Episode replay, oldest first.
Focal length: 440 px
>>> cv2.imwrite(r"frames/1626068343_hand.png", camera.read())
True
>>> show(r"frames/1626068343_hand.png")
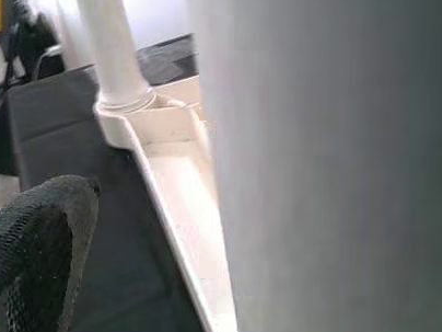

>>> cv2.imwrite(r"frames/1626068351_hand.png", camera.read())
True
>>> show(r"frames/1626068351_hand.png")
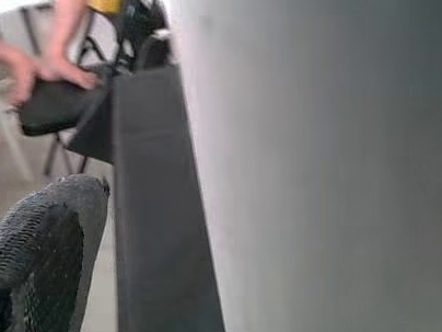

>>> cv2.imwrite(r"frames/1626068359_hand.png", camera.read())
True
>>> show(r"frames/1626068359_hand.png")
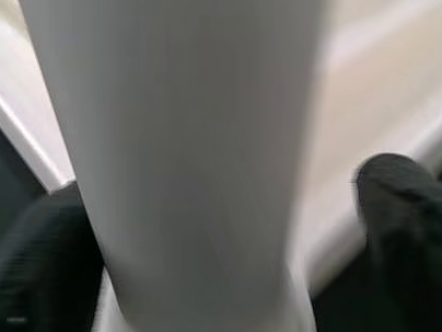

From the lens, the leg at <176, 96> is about 5.1 centimeters away.
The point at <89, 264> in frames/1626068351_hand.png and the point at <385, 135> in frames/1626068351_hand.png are 6.3 centimeters apart.
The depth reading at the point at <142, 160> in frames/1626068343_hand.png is 33.4 centimeters.
